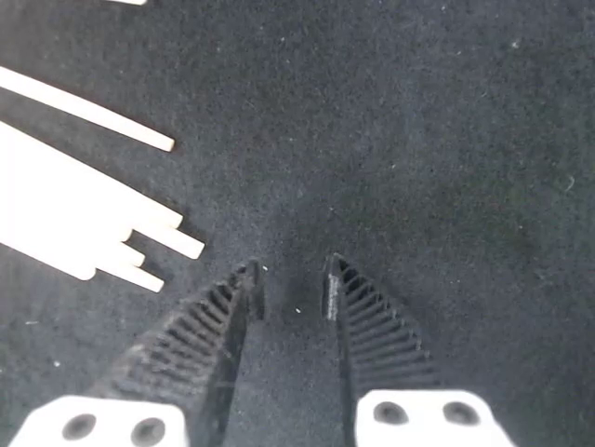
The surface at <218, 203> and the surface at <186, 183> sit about 1.2 cm from each other.
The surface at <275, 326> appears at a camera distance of 14.2 cm.
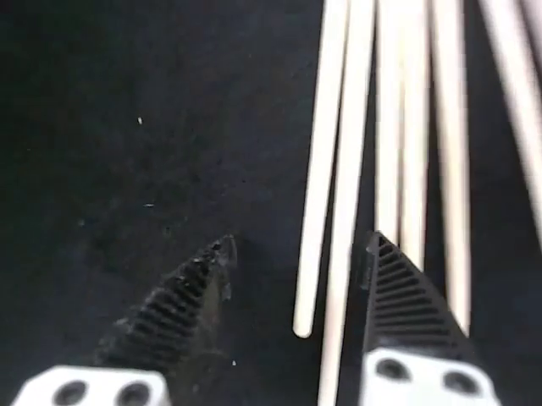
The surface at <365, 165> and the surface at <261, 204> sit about 3.7 cm from each other.
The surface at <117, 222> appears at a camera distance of 12.4 cm.
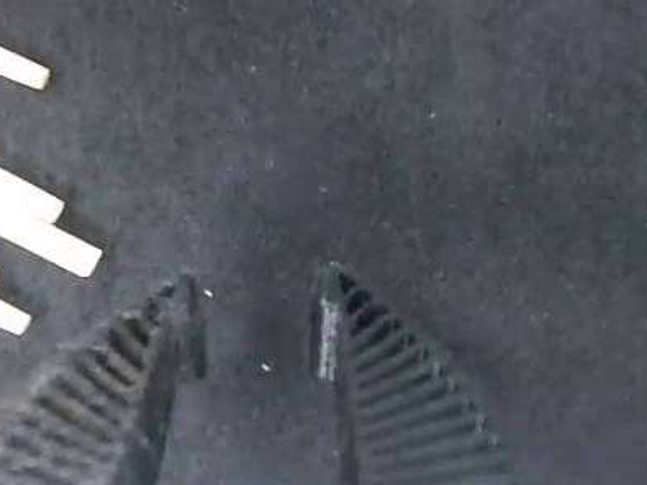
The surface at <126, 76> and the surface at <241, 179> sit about 2.9 cm from each other.
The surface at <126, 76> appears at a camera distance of 13.4 cm.
